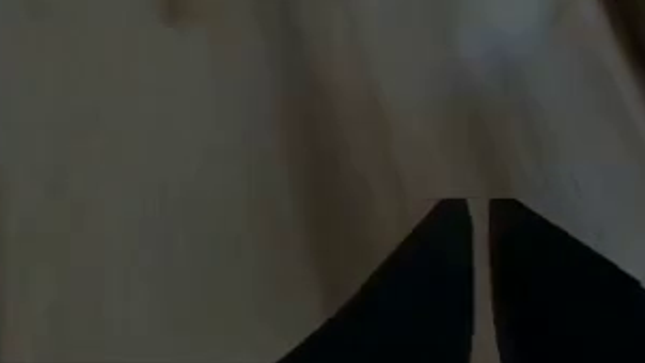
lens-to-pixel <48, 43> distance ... 286 mm
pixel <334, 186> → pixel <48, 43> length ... 129 mm
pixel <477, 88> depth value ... 368 mm
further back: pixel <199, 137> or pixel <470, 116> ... Pixel <470, 116>
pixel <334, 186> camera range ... 307 mm
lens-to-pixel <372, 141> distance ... 326 mm
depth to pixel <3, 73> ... 274 mm
